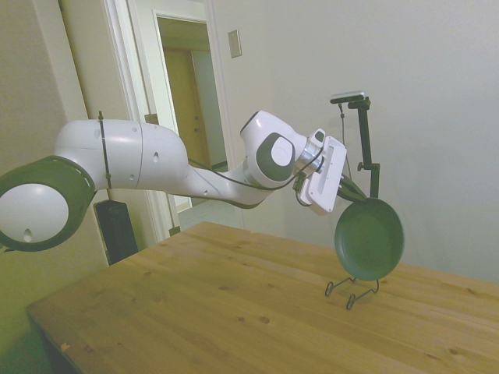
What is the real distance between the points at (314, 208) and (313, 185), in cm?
5.0
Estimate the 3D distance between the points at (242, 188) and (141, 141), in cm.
23.6
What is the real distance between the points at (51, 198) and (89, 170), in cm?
8.0
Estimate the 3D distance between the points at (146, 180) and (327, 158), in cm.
42.7
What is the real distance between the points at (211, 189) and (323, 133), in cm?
29.7
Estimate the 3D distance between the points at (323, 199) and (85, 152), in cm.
46.5
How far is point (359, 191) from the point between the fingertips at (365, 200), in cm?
3.3
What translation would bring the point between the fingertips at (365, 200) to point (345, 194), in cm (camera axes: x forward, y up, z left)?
-2.4, 1.6, 5.6
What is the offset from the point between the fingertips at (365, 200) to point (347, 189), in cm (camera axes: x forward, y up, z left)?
-3.1, 2.7, 5.4
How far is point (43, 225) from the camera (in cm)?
34.9
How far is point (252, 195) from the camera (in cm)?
63.9
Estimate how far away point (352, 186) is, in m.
0.729
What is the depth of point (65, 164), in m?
0.389
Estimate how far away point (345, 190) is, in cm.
71.5
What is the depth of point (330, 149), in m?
0.733
